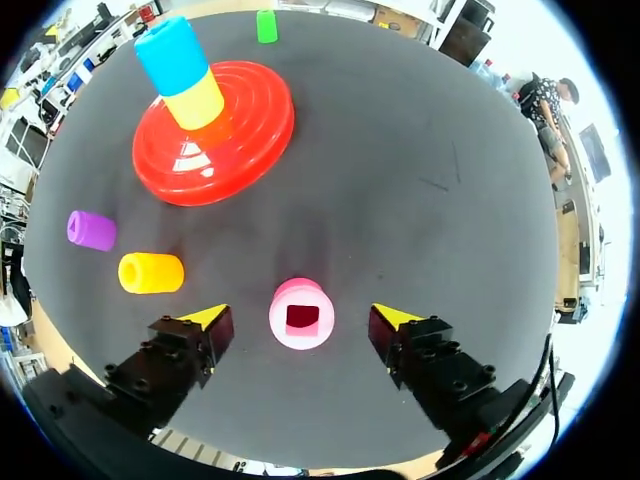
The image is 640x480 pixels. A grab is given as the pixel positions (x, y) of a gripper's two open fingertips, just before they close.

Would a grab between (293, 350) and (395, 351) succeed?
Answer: No

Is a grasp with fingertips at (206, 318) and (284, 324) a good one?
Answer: No

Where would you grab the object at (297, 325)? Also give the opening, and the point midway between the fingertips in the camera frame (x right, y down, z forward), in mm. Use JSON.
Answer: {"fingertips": [[259, 310], [343, 303]], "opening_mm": 56, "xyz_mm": [-4, 48, 132]}

